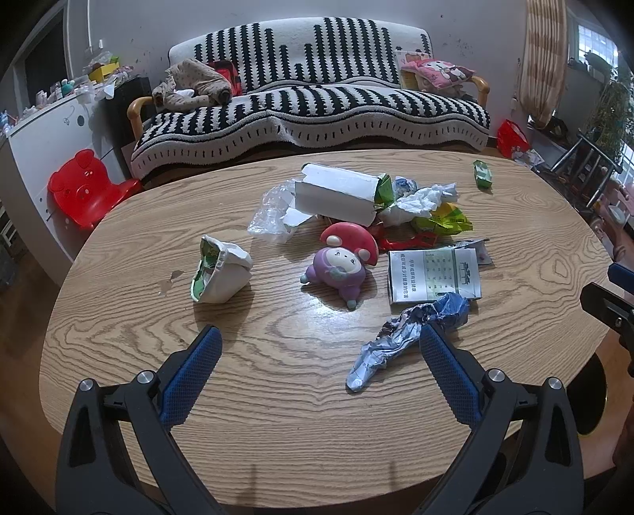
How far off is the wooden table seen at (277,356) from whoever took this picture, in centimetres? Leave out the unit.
20.5
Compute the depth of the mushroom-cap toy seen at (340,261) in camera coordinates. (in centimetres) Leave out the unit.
22.9
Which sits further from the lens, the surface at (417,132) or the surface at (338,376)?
surface at (417,132)
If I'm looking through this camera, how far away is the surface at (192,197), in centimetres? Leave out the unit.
39.6
